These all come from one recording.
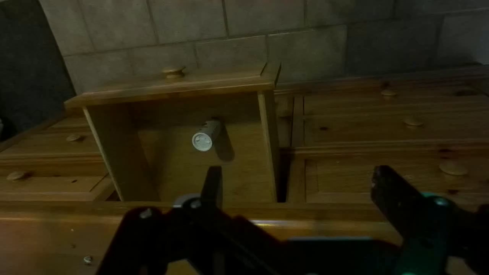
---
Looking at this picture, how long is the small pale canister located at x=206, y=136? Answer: about 0.073 metres
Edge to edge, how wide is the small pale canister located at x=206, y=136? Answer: about 0.037 metres
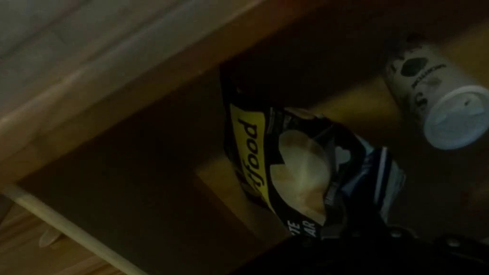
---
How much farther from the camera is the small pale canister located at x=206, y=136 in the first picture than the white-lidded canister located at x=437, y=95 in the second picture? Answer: 0.343 metres
